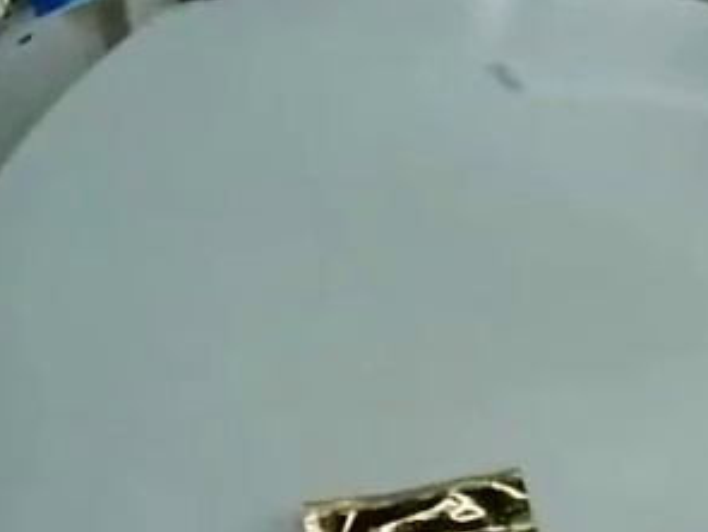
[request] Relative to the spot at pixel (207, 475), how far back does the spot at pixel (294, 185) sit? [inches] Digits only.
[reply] 4.5
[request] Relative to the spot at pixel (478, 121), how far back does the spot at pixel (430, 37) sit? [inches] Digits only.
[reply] 5.6
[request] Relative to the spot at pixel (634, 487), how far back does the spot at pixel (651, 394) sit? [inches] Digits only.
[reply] 0.9
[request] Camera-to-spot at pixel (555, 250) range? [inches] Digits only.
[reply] 8.1
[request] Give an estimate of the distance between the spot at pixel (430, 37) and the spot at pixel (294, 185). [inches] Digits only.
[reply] 10.5
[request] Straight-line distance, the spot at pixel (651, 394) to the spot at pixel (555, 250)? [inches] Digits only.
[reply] 3.0
